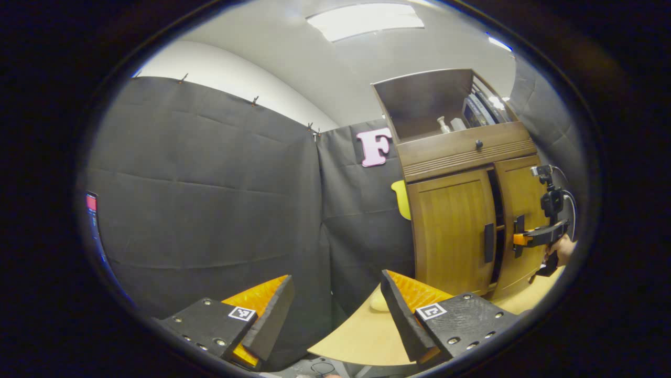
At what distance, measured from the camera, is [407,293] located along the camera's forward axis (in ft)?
0.286

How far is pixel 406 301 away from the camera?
7.8 centimetres

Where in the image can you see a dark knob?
(478, 143)

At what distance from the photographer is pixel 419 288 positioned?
0.088 m

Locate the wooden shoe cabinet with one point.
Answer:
[461, 226]

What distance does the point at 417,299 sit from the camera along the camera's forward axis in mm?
76

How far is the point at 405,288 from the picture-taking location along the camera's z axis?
94 millimetres

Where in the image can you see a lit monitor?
(92, 210)

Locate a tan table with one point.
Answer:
[367,336]
